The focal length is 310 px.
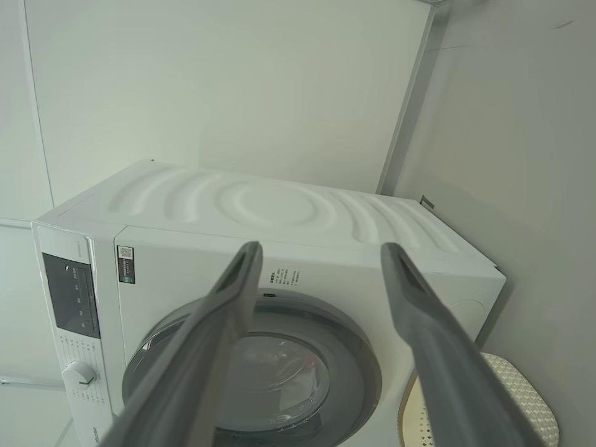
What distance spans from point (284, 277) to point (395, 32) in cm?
79.7

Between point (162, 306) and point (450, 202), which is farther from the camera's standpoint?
point (450, 202)

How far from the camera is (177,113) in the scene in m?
0.95

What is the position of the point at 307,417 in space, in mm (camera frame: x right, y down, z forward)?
(19, 430, 639)

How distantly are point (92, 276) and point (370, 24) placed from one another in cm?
91.4

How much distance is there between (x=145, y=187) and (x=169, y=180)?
6.7 centimetres

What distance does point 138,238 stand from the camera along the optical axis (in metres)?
0.46

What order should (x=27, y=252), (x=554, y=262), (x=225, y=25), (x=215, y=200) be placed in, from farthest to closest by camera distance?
1. (x=27, y=252)
2. (x=225, y=25)
3. (x=215, y=200)
4. (x=554, y=262)

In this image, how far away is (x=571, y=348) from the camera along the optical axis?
399 millimetres

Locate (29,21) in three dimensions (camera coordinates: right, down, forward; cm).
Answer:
(-71.8, -54.1, 84.1)

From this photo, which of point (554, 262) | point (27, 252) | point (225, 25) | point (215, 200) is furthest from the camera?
point (27, 252)

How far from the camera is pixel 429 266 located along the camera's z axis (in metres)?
0.53

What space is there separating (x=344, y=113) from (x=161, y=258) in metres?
0.72

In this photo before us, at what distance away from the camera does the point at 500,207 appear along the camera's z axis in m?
0.58

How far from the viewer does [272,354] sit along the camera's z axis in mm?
605

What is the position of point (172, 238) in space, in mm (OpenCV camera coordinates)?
(-192, 23, 476)

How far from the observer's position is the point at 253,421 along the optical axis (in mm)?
648

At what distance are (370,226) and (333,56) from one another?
548 mm

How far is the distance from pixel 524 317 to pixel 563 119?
0.33 meters

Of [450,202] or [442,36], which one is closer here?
[450,202]

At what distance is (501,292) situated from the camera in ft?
1.78

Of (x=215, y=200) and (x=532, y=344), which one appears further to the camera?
(x=215, y=200)

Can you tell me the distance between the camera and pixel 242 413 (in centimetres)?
64.5
